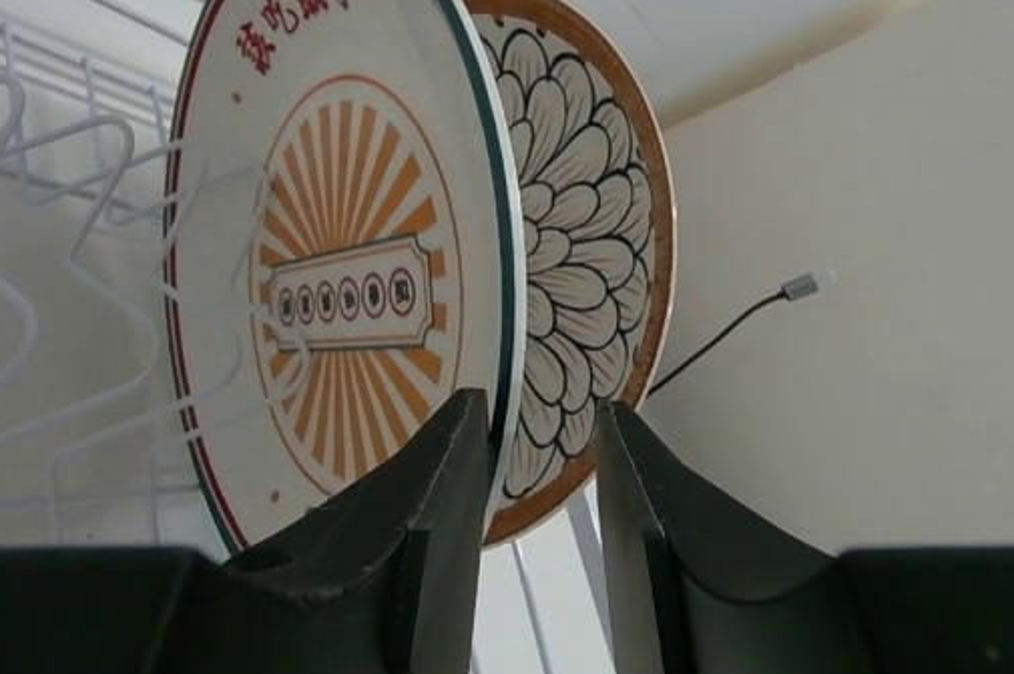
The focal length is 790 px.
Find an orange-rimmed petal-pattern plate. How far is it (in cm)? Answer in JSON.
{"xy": [587, 237], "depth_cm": 26.6}
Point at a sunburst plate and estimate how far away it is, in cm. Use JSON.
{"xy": [326, 237], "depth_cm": 21.0}
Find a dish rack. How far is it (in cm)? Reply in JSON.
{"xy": [5, 187], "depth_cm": 27.9}
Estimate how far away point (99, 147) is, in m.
0.322
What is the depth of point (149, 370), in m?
0.292
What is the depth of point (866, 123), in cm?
83.9
